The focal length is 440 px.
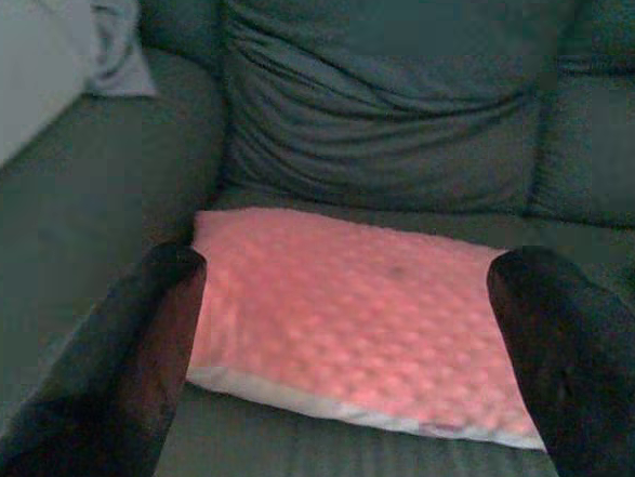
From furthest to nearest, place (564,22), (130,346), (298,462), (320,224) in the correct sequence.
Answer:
(564,22), (320,224), (298,462), (130,346)

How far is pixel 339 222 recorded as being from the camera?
0.482 m

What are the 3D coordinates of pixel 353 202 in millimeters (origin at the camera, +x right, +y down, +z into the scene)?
(52, -51, 638)

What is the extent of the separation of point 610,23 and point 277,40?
0.465m

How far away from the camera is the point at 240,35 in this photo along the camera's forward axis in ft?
1.999

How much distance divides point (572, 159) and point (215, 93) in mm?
547

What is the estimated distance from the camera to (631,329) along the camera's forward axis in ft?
0.210

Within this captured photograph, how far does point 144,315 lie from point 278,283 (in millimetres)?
312

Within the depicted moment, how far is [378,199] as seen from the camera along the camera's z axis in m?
0.636

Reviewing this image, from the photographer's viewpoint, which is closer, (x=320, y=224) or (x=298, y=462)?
(x=298, y=462)

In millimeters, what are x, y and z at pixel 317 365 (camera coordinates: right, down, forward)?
(0, 102, 348)

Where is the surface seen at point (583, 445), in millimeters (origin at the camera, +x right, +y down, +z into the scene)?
(41, 31, 65)

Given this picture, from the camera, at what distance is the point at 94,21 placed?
466 millimetres

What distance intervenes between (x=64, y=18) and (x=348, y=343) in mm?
406

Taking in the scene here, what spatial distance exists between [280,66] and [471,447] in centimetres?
50.3

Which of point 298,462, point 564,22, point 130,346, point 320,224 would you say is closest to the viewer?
point 130,346

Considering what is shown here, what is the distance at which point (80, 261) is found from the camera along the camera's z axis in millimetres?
346

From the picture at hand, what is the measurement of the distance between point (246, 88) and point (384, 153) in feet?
0.712

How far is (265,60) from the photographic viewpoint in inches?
23.49

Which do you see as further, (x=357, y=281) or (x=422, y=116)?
(x=422, y=116)

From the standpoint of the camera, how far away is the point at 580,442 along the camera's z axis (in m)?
0.066

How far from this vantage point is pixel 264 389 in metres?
0.351
